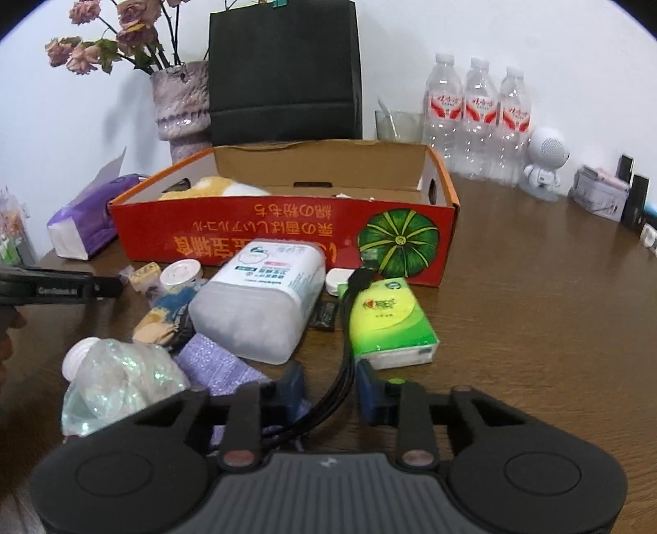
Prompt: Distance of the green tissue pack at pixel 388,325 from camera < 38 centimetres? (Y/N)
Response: Y

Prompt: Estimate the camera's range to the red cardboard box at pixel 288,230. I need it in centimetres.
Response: approximately 23.4 centimetres

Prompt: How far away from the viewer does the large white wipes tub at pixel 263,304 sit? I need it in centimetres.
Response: approximately 17.3 centimetres

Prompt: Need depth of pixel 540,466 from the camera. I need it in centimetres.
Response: approximately 4.4 centimetres

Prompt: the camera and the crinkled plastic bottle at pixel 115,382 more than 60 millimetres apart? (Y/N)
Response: Y

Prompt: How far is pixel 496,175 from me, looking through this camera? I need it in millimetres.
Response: approximately 477 millimetres

